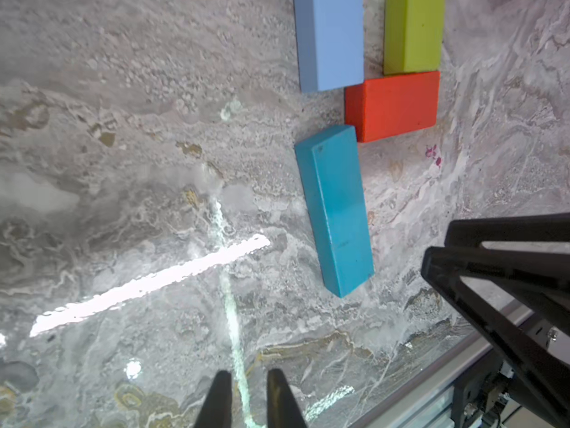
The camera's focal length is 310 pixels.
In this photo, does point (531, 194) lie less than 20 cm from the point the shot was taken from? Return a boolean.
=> False
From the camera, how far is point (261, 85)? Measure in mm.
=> I'd say 142 mm.
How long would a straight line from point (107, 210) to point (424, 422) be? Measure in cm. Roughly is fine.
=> I'd say 36 cm.
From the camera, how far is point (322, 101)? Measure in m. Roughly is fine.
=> Its depth is about 0.16 m.
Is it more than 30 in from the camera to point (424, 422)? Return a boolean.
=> False
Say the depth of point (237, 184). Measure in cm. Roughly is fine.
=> The depth is 15 cm.
